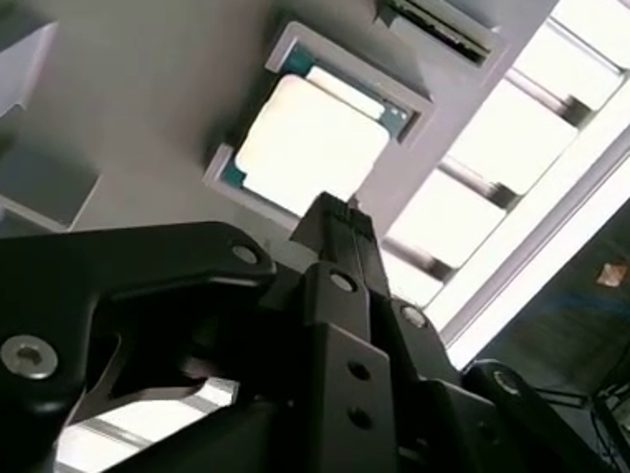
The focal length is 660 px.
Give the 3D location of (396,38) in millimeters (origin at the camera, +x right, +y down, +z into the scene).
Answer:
(27, -66, 226)

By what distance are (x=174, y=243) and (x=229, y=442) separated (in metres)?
0.041

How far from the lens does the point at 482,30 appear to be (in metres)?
0.202

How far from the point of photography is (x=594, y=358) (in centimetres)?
140.8

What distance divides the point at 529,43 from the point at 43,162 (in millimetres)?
177

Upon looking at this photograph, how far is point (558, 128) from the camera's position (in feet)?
0.825

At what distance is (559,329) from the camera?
137.0 centimetres

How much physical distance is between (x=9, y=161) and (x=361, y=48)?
0.128 m

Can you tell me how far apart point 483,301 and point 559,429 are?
0.177 m

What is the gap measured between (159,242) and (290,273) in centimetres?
3.0

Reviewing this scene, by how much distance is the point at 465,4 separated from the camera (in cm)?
22.2

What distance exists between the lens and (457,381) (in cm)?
11.8

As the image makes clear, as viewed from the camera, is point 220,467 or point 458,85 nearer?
point 220,467

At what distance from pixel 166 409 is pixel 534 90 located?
0.215 metres

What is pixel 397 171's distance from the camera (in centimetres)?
24.9

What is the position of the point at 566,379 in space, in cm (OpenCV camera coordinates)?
(54.3, 31.1, 143.4)

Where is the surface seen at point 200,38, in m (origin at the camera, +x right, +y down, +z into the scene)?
(-0.039, -0.066, 0.223)

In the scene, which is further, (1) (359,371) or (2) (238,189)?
(2) (238,189)

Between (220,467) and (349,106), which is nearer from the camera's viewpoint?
(220,467)

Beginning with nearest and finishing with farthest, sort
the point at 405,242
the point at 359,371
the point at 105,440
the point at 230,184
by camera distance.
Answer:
1. the point at 359,371
2. the point at 230,184
3. the point at 405,242
4. the point at 105,440

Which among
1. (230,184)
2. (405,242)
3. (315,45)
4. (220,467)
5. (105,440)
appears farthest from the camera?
(105,440)

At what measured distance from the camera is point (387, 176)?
0.818ft

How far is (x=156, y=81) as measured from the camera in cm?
22.9
